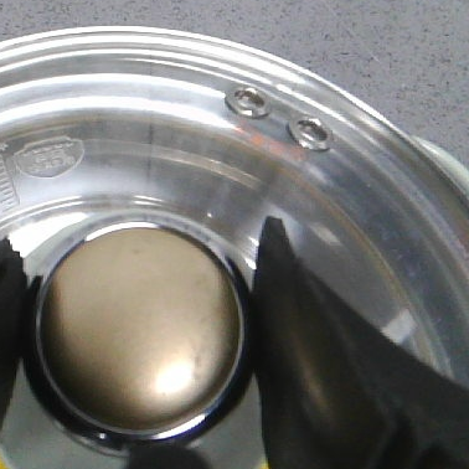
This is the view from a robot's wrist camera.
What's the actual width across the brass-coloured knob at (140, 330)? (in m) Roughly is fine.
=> To fit around the brass-coloured knob at (140, 330), the fingers should spread 0.04 meters.
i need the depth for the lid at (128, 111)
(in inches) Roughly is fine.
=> The distance from the camera to the lid at (128, 111) is 6 inches.
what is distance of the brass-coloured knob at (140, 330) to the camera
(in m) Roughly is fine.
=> The brass-coloured knob at (140, 330) appears at a camera distance of 0.10 meters.
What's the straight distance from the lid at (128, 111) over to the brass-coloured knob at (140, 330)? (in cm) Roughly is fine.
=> The lid at (128, 111) and the brass-coloured knob at (140, 330) are 7 centimeters apart.
